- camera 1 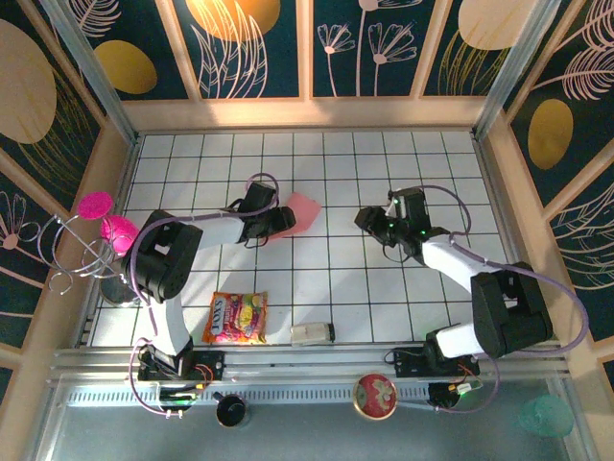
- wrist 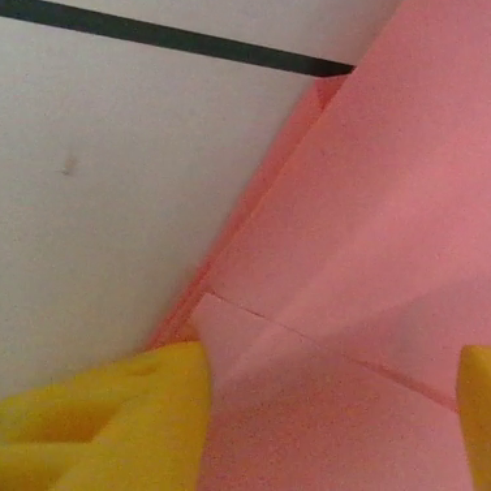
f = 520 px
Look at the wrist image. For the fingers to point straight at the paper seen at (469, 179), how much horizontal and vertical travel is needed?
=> right: 33 mm and up: 19 mm
